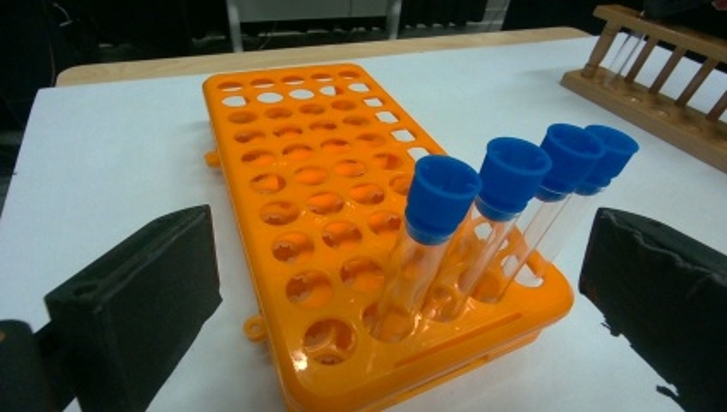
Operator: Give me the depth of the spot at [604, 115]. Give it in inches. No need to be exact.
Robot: 15
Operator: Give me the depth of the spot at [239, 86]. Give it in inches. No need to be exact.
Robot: 11
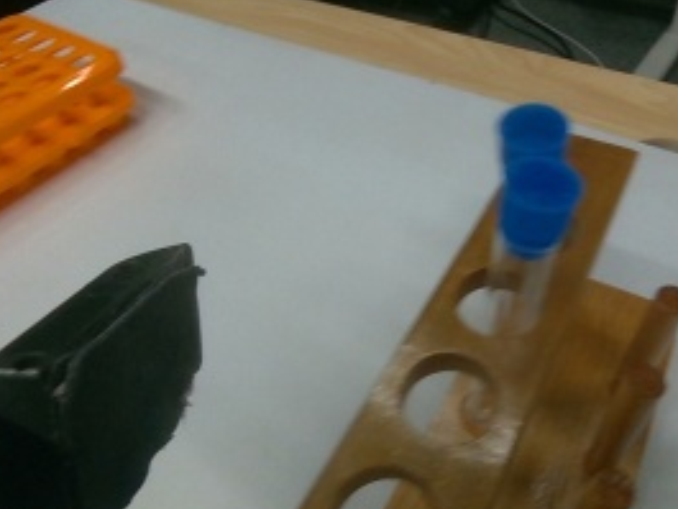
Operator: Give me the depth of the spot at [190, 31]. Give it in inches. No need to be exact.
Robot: 18
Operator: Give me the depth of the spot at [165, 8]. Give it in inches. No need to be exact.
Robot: 20
